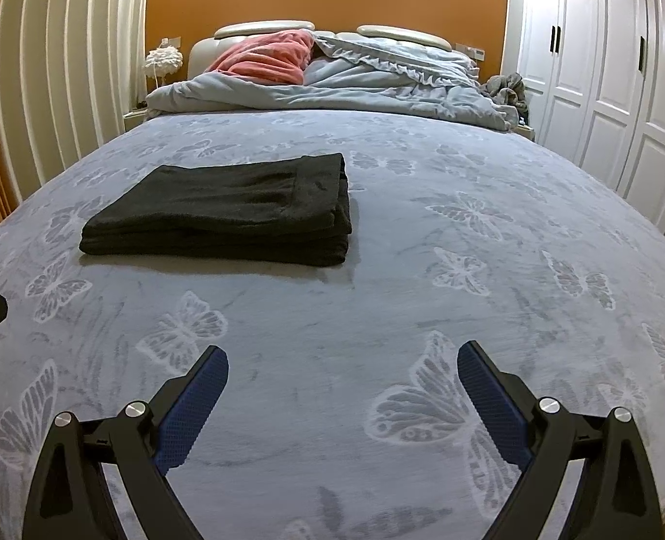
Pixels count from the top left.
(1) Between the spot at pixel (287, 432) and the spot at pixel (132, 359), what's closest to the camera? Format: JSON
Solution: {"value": "spot at pixel (287, 432)"}
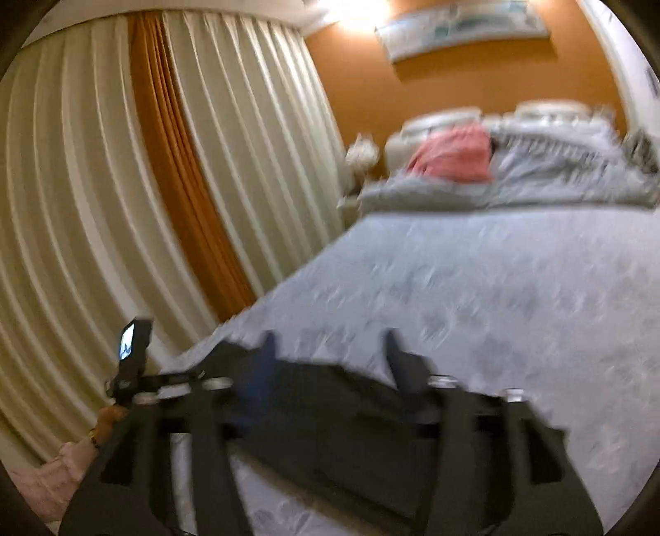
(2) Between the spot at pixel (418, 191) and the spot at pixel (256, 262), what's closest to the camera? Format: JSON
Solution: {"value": "spot at pixel (418, 191)"}
